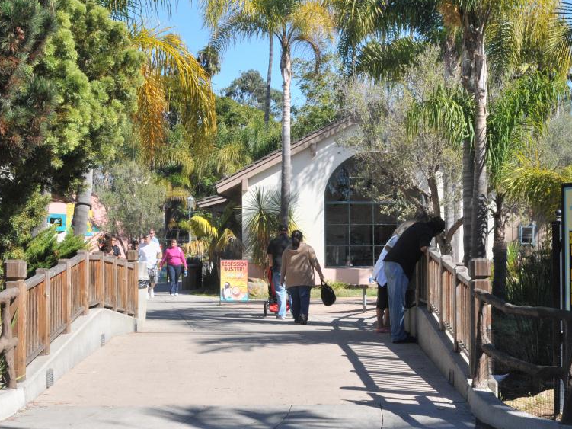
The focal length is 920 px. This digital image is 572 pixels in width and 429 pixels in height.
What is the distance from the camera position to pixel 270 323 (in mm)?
16097

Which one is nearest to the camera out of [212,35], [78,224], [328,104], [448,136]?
[448,136]

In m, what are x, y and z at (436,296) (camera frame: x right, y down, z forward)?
(1.91, 1.05, 11.62)

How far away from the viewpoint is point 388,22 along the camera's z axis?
53.6ft

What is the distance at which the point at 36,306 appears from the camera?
394 inches

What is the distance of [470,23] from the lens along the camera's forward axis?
14988 millimetres

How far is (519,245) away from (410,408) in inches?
884

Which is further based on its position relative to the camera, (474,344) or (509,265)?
(509,265)

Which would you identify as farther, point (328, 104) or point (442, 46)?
point (328, 104)

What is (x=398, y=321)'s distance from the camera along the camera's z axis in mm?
12327

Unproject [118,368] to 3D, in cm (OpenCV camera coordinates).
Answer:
(-200, 184, 1116)

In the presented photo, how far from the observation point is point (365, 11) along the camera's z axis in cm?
1445

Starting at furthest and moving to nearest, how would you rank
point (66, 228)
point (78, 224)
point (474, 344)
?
point (66, 228), point (78, 224), point (474, 344)

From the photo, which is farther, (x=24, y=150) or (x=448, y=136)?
(x=448, y=136)

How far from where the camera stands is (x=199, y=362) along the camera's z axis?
449 inches

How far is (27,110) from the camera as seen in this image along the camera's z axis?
10.3 meters

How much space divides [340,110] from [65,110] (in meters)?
21.3

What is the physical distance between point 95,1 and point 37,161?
12.7 ft

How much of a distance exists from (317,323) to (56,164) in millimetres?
5817

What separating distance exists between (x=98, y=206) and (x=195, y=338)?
33575mm

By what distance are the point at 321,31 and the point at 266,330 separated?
14.0 m

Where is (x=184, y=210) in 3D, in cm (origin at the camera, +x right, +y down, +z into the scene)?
(-588, -22, 5416)

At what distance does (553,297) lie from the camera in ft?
26.8
